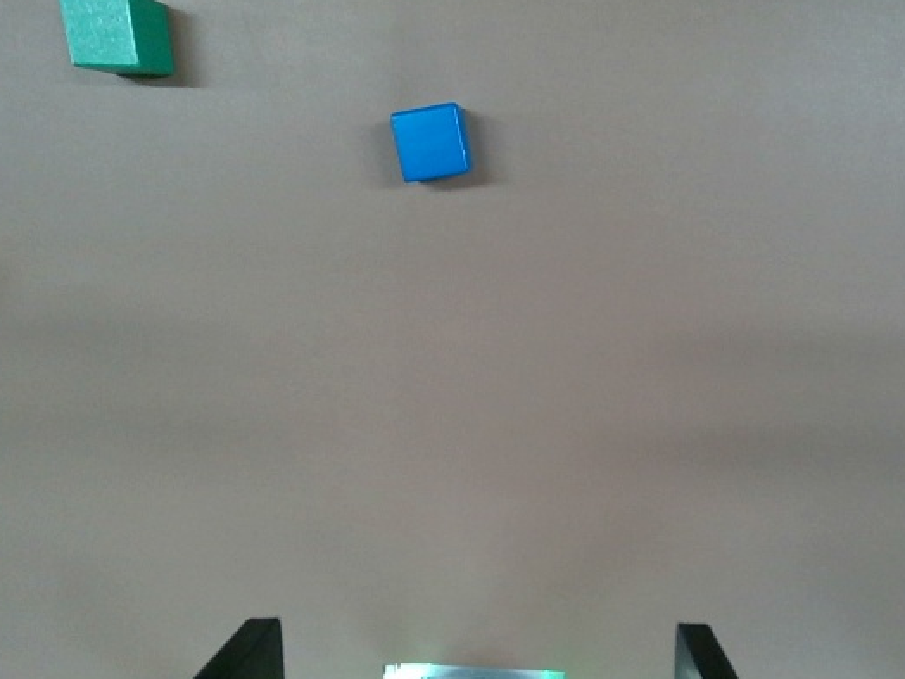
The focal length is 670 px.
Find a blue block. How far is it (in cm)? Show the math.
Position in the image: (432, 142)
Edge pixels: (397, 149), (467, 136)
Size in pixels = √((467 − 397)² + (149 − 136)²) = 71 px
True size ≈ 5.3 cm
Depth = focal length × true size / size in pixels = 670 × 5.3 / 71 = 50.0 cm
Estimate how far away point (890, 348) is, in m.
0.595
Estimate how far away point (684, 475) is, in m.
0.638
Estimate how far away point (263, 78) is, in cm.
52.0
